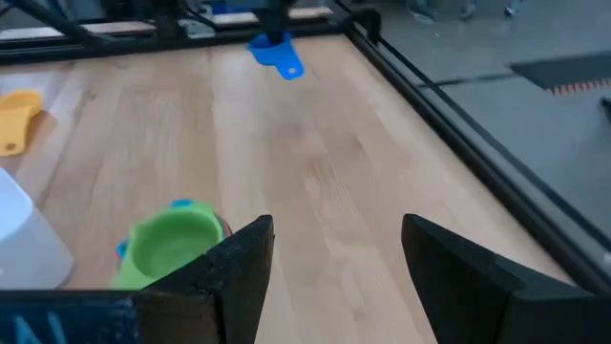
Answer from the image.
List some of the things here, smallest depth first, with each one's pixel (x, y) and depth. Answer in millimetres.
white container: [32, 255], 236 mm
green plastic cup: [158, 246], 243 mm
yellow measuring scoop: [17, 108], 436 mm

